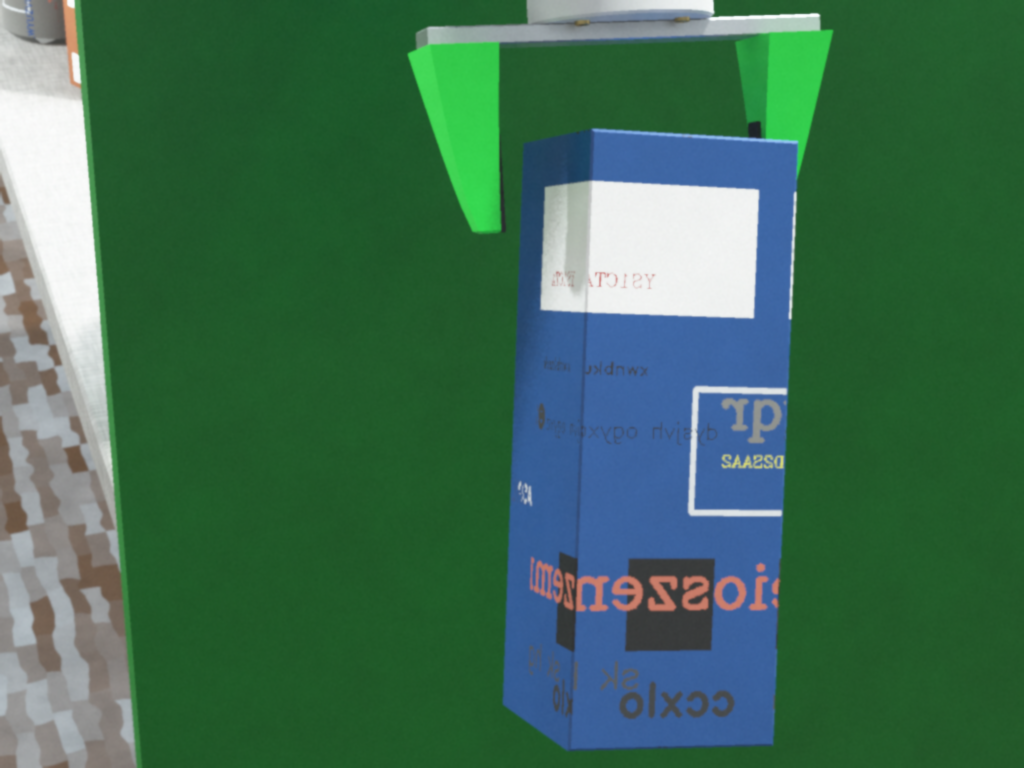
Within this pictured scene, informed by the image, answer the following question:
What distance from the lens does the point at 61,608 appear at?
7.876 feet

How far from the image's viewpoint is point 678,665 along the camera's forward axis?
666 mm

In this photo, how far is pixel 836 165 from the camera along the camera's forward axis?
3.083ft

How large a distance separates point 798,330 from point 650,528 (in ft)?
1.095

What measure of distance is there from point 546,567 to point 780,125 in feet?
0.541

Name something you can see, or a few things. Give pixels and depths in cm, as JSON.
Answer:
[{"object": "box", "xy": [649, 438], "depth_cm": 65.9}]

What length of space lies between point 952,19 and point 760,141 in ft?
0.970

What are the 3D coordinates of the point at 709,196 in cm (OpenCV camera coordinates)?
(6.2, -5.9, 66.1)

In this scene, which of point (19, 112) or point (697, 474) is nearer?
point (697, 474)

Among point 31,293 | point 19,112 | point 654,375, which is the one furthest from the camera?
point 31,293

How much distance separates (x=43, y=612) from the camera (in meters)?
2.393

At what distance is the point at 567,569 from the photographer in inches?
26.08

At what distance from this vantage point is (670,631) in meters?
0.664

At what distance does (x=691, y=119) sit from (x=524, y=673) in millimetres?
299

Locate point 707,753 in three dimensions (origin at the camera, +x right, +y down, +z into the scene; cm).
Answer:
(10.0, 18.9, 108.0)

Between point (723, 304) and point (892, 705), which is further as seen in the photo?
point (892, 705)

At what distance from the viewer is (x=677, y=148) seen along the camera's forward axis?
657 mm

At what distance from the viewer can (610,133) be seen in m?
0.651
